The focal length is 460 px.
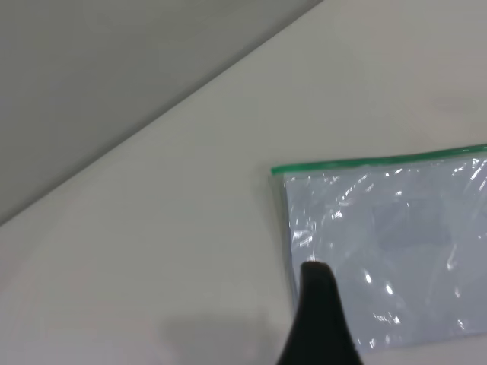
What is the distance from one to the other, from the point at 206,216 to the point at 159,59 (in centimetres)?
19.8

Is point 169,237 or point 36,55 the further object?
point 169,237

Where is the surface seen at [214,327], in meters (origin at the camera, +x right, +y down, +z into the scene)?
(-0.041, 0.166, 0.552)

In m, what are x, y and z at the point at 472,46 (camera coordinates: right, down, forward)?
(0.315, -0.200, 0.665)

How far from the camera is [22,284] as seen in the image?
563 mm

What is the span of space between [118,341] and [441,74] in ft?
1.81

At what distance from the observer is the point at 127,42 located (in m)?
0.48

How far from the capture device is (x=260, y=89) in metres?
0.65

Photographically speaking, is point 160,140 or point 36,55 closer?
point 36,55

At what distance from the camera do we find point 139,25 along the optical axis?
0.48m

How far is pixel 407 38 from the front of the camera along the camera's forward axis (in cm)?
67.1

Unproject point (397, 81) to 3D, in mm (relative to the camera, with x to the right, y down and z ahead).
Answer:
(208, -149, 656)

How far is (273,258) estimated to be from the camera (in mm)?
573

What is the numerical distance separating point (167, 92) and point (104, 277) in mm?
248

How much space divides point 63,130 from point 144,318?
0.24m

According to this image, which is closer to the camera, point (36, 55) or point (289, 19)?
point (36, 55)

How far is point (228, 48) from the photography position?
627 mm

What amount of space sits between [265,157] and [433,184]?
0.22 m

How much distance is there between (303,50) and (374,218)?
0.856ft

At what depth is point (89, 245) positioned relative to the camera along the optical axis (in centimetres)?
57.8

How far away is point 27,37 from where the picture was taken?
0.40 meters
